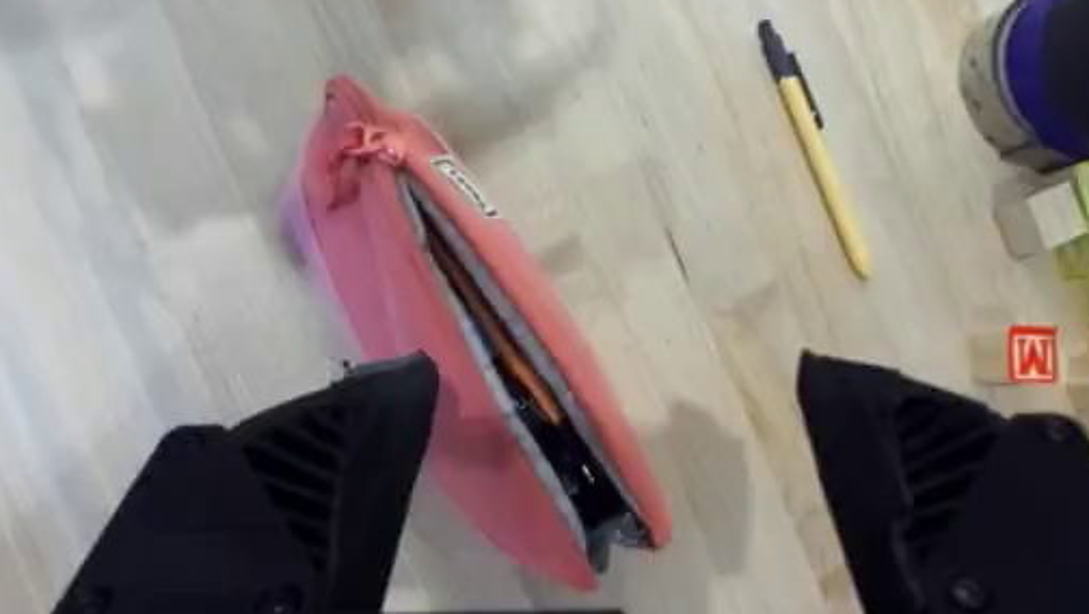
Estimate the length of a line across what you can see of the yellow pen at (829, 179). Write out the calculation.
True span ≈ 14.7 cm
Opposite edges: (765, 19), (869, 276)
Span in pixels = sqrt((869 - 765)^2 + (276 - 19)^2) = 277 px
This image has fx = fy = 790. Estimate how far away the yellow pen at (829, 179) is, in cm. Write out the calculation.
Distance = focal length * true span / span in pixels = 790 * 14.7 / 277 = 41.9 cm
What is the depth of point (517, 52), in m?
0.40
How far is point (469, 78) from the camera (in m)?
0.39
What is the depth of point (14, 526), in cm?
33.2
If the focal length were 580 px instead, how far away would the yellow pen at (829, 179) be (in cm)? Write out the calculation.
Distance = focal length * true span / span in pixels = 580 * 14.7 / 277 = 30.8 cm
